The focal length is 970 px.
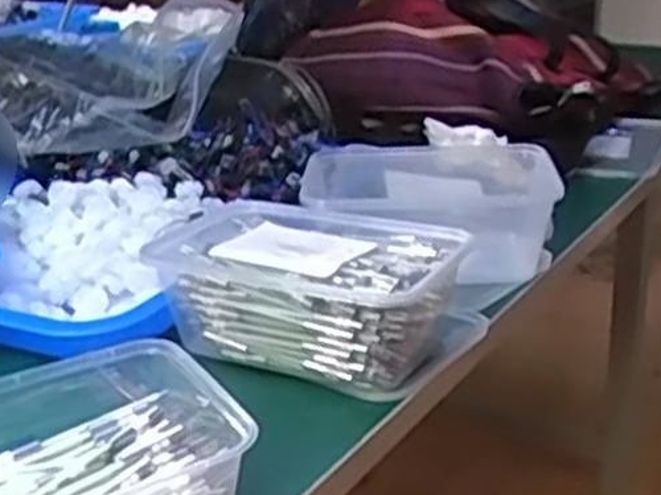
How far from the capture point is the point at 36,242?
2.169ft

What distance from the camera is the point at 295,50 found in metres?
1.019

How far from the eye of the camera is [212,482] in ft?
1.281

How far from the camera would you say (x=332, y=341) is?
51.6cm

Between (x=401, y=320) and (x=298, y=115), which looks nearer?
(x=401, y=320)

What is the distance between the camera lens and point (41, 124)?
0.791m

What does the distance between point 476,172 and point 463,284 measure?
0.470 ft

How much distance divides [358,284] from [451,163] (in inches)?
10.44

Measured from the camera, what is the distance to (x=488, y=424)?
1448mm

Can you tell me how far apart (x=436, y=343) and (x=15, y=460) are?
242 mm

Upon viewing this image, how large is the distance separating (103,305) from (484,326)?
0.239m

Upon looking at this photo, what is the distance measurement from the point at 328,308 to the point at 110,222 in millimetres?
231

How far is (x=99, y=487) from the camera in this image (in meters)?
0.398

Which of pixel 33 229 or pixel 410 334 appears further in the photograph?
pixel 33 229

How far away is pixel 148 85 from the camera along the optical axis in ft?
2.721

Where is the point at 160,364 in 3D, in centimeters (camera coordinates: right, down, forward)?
(-7.9, 5.5, 46.0)

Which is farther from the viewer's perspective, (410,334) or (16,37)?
(16,37)

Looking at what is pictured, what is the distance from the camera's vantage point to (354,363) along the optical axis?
0.518 m

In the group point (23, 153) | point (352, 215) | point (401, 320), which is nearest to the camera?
point (401, 320)

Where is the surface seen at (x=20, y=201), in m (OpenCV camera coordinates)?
(-0.224, -0.033, 0.718)

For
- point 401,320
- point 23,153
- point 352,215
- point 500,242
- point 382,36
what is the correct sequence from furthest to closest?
point 382,36, point 23,153, point 500,242, point 352,215, point 401,320

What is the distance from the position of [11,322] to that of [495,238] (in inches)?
12.74

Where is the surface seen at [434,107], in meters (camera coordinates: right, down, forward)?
(0.098, -0.132, 0.913)
